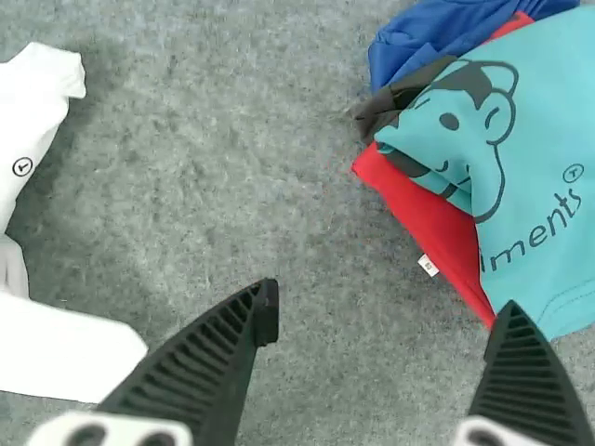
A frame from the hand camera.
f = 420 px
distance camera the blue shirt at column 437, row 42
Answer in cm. approximately 27.9 cm
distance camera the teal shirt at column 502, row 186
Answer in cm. approximately 21.4 cm
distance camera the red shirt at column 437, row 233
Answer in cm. approximately 23.4 cm
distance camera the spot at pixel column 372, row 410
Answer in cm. approximately 29.7 cm
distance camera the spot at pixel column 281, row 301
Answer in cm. approximately 28.8 cm
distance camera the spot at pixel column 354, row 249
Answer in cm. approximately 29.2 cm
